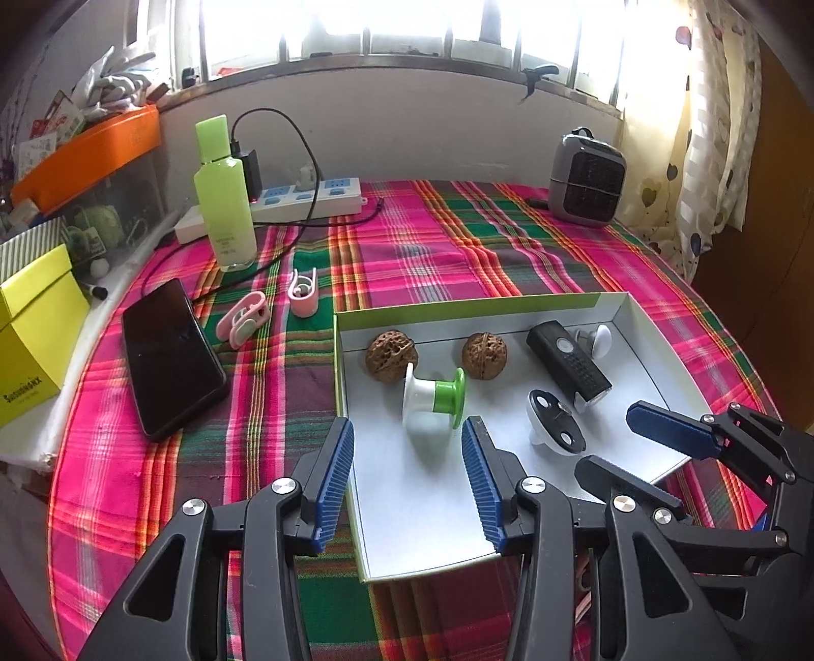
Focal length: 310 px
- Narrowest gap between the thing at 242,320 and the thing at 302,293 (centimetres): 1.8
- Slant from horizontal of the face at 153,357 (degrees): 3
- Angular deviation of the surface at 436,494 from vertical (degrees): 90
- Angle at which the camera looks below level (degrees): 45
